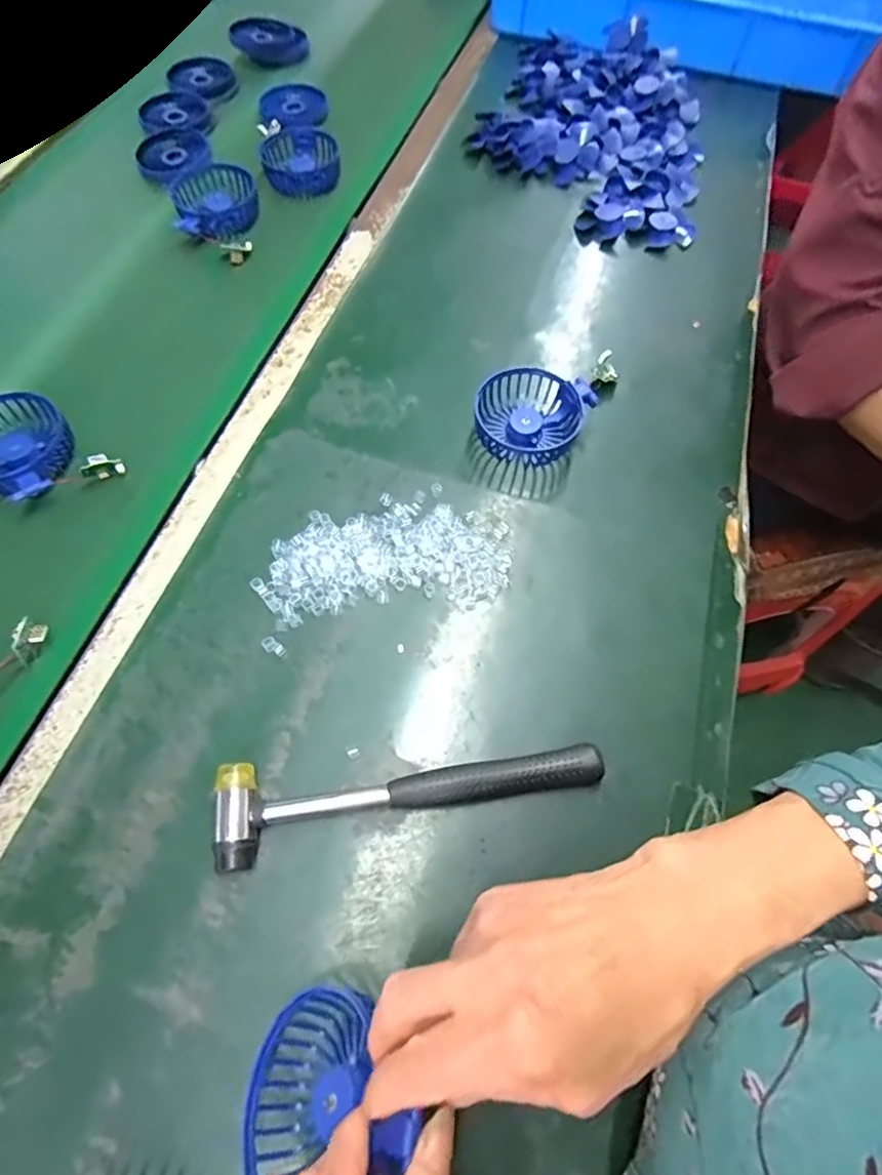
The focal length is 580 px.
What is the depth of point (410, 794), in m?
0.35
